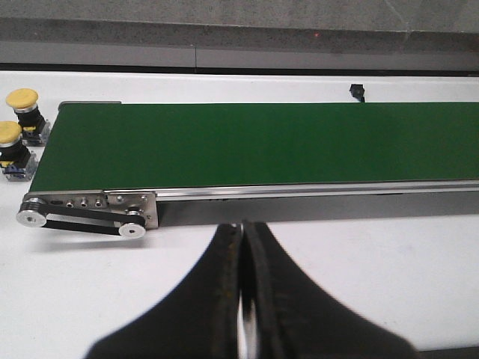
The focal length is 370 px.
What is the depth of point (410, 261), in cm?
43.2
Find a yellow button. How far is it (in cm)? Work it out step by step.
Pixel: (22, 97)
Edges: (6, 98), (37, 98)
Apparent size = 37 - 6 = 31 px
Physical size ≈ 3.8 cm
Distance from the camera = focal length · physical size / apparent size = 370 · 3.8 / 31 = 45.4 cm
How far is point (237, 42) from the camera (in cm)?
63.8
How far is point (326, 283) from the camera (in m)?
0.406
